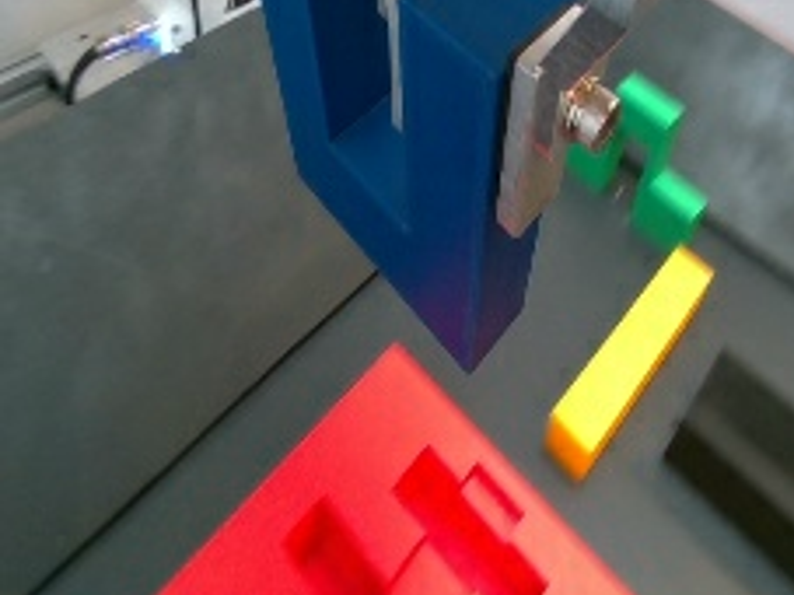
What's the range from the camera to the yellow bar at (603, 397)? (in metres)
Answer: 0.431 metres
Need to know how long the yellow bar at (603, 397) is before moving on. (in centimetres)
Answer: 20.7 centimetres
